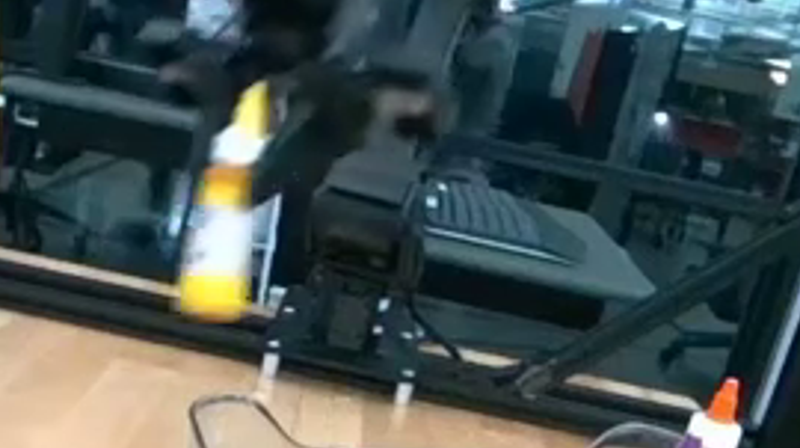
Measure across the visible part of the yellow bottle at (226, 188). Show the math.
Actual span ≈ 10.9 cm
Opposite edges: (211, 318), (235, 112)
Span in the image = √((235 - 211)² + (318 - 112)²) = 207 px
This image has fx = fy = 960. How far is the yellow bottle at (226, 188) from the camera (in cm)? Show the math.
Distance = focal length × actual span / span in the image = 960 × 10.9 / 207 = 50.6 cm
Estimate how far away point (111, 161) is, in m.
1.08
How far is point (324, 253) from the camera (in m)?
0.74
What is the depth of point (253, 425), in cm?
63.9
